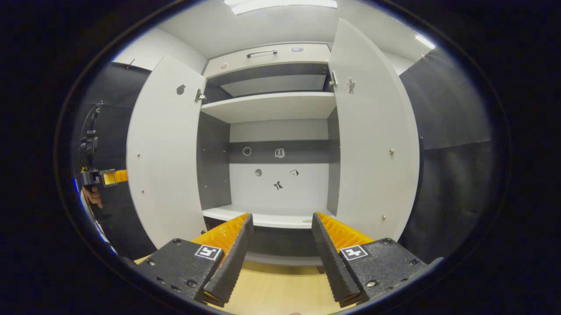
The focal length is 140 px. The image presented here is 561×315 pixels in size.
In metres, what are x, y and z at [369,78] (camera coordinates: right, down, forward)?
(0.134, -0.142, 0.145)

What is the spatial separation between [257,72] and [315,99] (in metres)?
0.26

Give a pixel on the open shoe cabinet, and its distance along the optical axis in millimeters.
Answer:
(271, 104), 447 millimeters

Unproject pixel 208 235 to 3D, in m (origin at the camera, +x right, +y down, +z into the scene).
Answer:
(-0.061, 0.071, 0.091)

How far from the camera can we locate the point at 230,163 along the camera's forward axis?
71.5 centimetres

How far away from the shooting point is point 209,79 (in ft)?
1.41

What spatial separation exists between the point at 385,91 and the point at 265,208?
2.233 ft

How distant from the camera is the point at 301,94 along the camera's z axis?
0.37 meters

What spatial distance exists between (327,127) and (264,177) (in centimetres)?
41.6

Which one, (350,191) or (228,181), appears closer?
(350,191)

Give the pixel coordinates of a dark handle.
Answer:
[261,53]

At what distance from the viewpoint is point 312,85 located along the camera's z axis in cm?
54.0

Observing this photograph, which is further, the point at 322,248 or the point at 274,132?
the point at 274,132

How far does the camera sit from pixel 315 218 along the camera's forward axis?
0.437ft

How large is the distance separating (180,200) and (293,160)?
1.706 feet

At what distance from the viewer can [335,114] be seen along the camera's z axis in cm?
44.6

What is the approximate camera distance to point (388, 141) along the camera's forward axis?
0.445 ft

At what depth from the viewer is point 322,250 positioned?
90mm

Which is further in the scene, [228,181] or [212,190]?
[228,181]
